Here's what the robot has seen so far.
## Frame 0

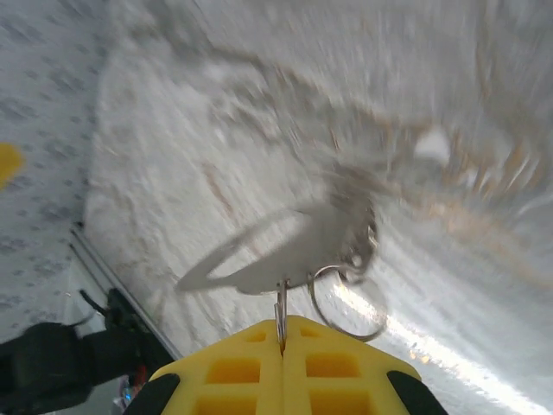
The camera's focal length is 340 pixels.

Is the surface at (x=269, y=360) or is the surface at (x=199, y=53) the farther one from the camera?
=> the surface at (x=199, y=53)
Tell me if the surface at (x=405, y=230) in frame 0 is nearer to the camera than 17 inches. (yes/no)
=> yes
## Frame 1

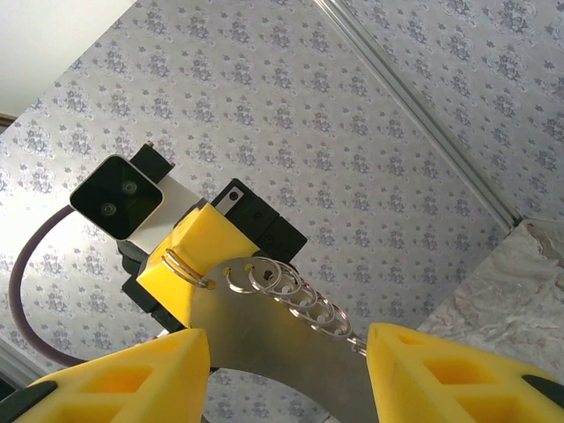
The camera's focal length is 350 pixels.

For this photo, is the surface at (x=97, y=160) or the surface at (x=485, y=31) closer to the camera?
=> the surface at (x=485, y=31)
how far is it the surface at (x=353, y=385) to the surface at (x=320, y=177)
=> 26.2 inches
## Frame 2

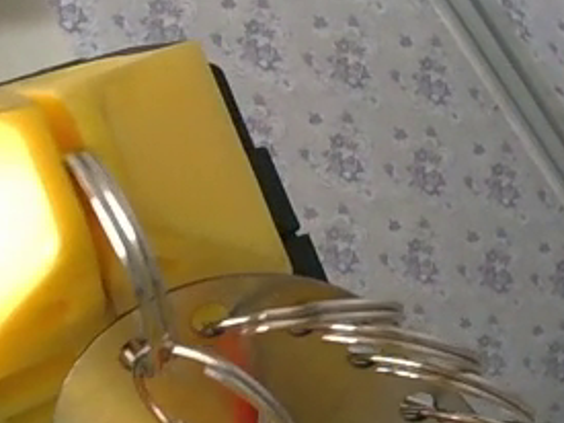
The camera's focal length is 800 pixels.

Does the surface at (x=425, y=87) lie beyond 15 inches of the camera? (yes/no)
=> yes
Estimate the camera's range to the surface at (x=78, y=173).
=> 2.9 inches
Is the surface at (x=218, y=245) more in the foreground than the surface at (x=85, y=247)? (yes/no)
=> no
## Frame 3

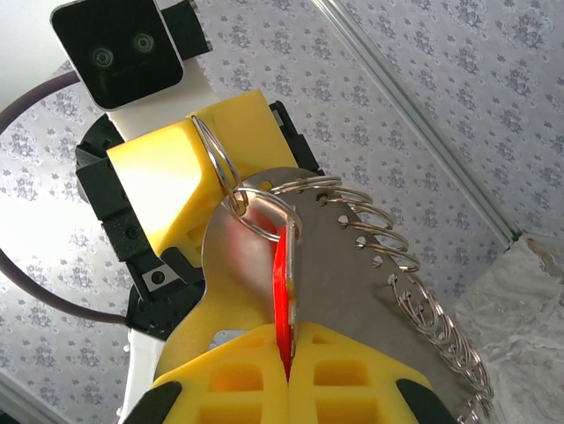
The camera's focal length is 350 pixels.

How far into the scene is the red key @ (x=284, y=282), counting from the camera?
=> 3.1 inches
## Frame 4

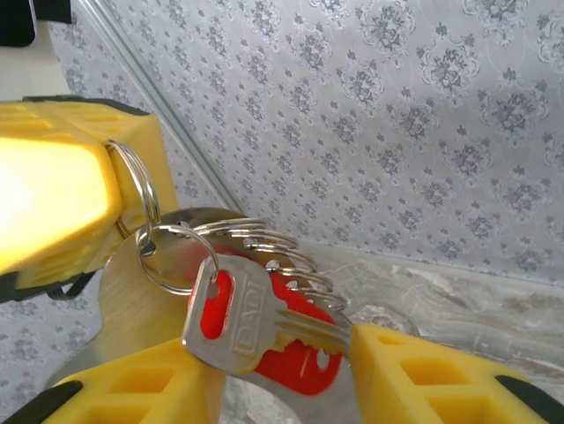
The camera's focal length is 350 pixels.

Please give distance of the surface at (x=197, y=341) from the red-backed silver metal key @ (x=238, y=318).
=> 0.4 inches
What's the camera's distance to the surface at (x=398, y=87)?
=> 17.7 inches
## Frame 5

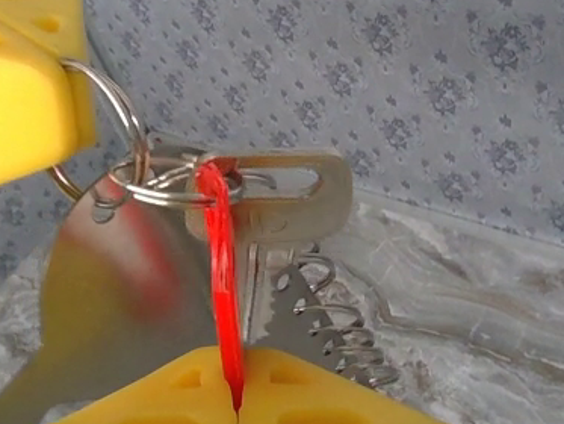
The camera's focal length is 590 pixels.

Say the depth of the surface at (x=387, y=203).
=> 28.6 inches
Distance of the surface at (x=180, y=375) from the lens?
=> 3.3 inches
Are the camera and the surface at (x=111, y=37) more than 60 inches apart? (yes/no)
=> no
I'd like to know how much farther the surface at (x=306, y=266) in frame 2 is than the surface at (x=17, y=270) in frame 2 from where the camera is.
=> 3.1 inches
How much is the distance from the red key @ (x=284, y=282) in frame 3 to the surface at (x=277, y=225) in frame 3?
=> 0.7 inches
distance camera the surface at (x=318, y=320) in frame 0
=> 10.0 inches
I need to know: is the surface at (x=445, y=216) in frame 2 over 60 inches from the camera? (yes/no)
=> no
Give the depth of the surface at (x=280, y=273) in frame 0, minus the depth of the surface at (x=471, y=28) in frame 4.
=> -3.1 inches
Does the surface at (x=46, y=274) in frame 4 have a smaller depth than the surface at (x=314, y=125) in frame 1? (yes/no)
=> yes
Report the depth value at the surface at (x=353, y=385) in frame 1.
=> 5.6 inches
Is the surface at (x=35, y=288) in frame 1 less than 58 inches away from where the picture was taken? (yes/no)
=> yes
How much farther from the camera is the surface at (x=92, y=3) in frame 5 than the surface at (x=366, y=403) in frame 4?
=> 28.2 inches
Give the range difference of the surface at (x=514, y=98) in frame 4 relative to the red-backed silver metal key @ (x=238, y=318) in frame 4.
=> 12.0 inches
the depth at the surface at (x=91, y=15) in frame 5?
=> 32.4 inches
